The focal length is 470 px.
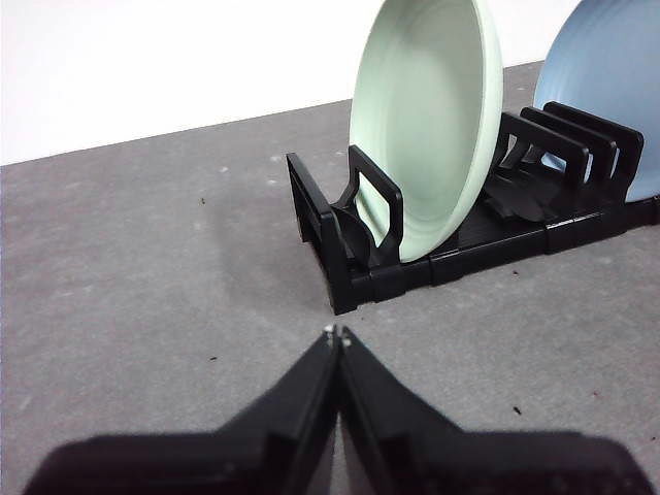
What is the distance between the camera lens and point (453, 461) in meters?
0.05

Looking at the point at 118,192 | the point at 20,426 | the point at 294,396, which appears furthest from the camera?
the point at 118,192

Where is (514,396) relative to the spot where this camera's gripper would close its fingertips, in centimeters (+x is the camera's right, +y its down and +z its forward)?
(9.4, 5.0, 13.0)

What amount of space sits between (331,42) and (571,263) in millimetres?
558

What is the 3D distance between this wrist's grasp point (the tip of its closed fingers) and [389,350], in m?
0.17

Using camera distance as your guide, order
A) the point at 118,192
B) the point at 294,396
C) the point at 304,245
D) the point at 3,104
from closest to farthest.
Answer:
1. the point at 294,396
2. the point at 304,245
3. the point at 118,192
4. the point at 3,104

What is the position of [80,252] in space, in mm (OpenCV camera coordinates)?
(-241, 4, 441)

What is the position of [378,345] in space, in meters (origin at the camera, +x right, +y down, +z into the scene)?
(0.026, 0.062, 0.296)

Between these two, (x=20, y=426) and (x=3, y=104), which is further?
(x=3, y=104)

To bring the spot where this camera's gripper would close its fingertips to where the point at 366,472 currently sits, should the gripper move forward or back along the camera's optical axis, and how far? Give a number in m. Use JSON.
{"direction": "back", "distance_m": 0.037}

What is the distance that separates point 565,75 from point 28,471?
50.0 cm

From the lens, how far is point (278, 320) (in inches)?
12.91

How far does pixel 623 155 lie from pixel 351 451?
0.33 metres

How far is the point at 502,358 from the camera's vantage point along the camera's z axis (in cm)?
27.6

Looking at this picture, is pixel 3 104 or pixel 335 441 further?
pixel 3 104

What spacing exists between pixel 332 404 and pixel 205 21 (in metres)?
0.71

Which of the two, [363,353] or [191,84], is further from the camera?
[191,84]

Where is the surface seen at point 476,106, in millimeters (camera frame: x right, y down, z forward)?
(83, -85, 281)

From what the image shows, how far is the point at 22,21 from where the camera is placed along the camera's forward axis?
62.2 cm

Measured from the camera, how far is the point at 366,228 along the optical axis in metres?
0.37

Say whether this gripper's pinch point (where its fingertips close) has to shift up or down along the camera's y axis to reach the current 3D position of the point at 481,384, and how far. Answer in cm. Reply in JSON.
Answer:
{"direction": "down", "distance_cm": 4.6}

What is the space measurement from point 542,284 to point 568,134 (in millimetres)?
126

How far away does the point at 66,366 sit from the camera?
31.1 cm

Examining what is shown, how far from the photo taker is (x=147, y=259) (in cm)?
41.7

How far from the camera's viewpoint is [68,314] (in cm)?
36.1

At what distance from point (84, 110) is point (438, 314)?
0.63 meters

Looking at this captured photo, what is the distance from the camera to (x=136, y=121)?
0.72 m
